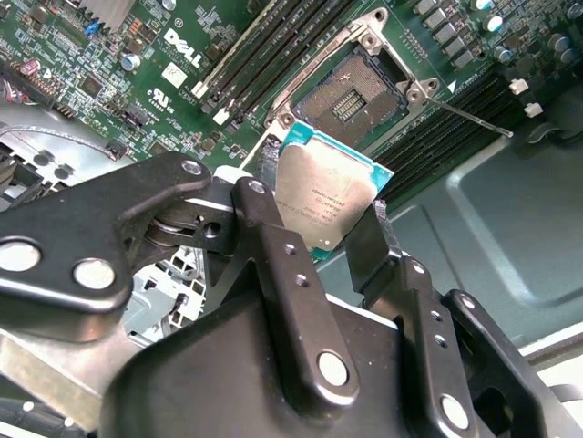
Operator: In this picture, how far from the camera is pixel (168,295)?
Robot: 23.5 cm.
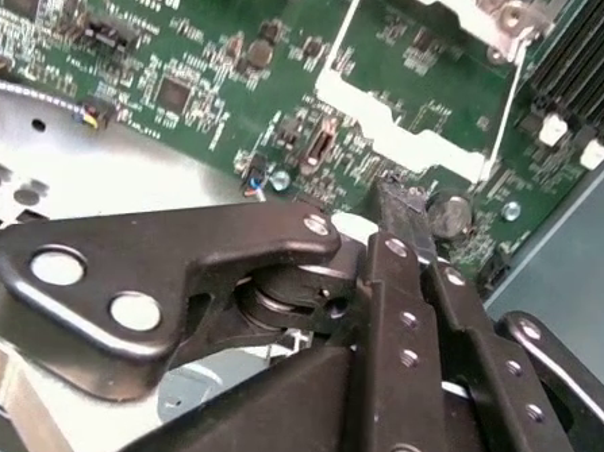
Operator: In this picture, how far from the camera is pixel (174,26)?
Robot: 20.0 cm.
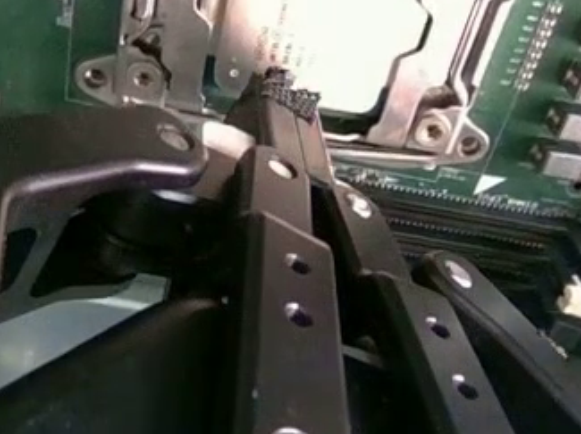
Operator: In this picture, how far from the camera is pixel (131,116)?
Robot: 10.8 cm.
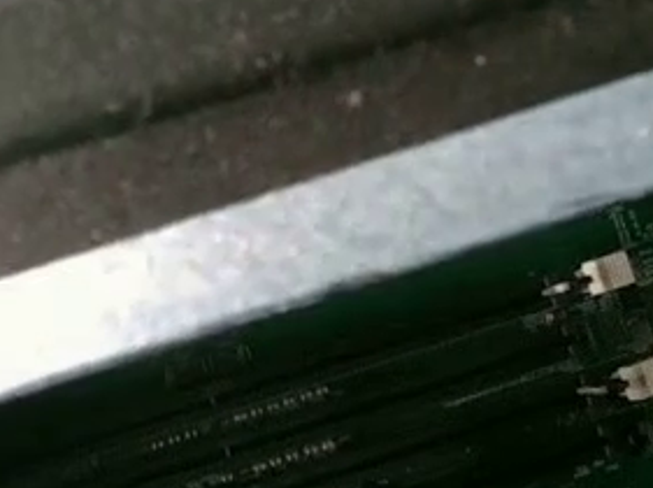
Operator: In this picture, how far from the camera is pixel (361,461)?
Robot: 18.4 cm.
